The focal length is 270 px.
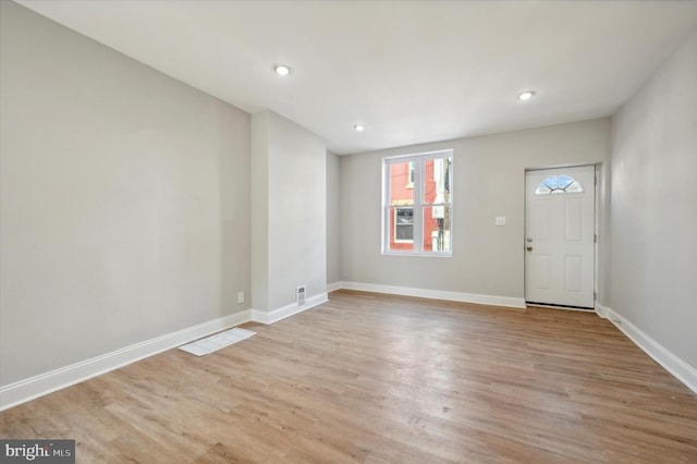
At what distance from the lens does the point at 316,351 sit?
273 centimetres

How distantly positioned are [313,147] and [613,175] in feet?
13.7

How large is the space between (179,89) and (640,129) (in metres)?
4.88

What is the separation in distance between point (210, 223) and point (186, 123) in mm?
1093

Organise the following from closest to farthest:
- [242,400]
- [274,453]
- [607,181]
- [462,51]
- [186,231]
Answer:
[274,453] < [242,400] < [462,51] < [186,231] < [607,181]

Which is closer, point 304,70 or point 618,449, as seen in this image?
point 618,449

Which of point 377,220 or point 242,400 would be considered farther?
point 377,220

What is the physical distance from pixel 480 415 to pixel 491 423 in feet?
0.25

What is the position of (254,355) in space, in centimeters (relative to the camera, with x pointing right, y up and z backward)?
(-90, -118, -262)

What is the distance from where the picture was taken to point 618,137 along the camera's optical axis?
3506 millimetres

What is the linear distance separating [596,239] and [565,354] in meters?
2.25

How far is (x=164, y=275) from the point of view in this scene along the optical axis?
8.93 ft

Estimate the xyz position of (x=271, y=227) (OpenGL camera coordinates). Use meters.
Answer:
(-0.99, 0.06, -3.56)

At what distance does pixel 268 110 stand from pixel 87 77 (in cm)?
171

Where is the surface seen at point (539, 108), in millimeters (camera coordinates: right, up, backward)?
(2388, 1544, -3432)

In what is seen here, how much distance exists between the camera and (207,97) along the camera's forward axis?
312 cm

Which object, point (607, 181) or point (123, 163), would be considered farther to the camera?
point (607, 181)

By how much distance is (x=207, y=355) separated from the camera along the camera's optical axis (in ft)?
8.58

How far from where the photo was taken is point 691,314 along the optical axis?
212cm

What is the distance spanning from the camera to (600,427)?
1665 mm

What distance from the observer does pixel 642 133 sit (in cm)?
290

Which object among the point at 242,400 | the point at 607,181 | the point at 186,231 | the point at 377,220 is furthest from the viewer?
the point at 377,220

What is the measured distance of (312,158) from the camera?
14.1ft
